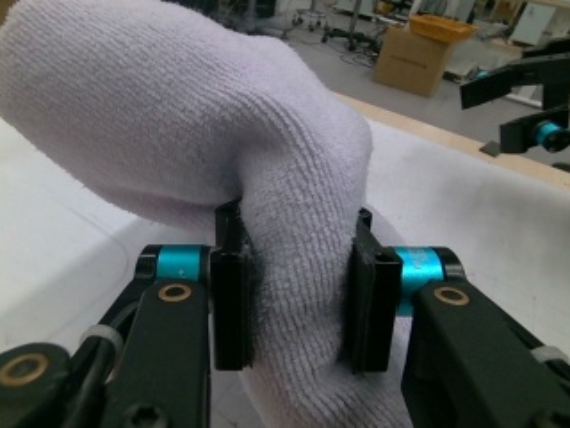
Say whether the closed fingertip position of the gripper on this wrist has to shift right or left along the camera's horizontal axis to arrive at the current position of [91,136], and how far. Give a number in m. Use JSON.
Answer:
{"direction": "left", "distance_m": 0.045}

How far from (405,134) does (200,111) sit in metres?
0.395

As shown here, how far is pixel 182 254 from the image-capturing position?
0.083 metres

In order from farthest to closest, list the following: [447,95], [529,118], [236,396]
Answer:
[447,95] > [529,118] > [236,396]

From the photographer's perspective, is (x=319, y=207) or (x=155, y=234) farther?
(x=155, y=234)

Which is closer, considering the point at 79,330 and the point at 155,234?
the point at 79,330

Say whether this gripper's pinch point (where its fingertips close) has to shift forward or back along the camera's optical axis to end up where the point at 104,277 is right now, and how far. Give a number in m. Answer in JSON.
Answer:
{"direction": "forward", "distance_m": 0.091}

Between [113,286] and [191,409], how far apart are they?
0.175 metres

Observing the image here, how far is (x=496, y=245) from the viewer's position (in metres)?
0.300

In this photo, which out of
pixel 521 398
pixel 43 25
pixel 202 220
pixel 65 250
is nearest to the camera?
pixel 521 398

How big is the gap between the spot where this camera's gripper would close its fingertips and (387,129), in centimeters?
36.5

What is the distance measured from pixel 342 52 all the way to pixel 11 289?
3.518m

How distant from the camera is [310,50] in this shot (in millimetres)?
3214

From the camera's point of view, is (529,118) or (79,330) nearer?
(79,330)

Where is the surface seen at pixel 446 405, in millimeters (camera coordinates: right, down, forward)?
(28, 33, 69)

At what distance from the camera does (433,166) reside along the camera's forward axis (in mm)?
388

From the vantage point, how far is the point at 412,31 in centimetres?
255.5

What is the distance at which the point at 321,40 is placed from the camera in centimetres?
357.2

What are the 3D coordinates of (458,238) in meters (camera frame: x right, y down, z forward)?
(0.128, 0.018, 0.299)

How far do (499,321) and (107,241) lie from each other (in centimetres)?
21.4

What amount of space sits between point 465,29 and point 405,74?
0.427 m

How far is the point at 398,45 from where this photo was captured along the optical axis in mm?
2635

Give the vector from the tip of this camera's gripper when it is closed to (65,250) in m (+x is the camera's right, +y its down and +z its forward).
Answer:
(-0.127, 0.014, 0.099)

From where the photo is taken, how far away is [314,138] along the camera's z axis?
8.4 centimetres

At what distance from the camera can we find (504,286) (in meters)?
0.265

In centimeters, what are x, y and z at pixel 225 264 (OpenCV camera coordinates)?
(-1.2, 1.0, 7.4)

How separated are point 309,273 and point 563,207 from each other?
1.241 ft
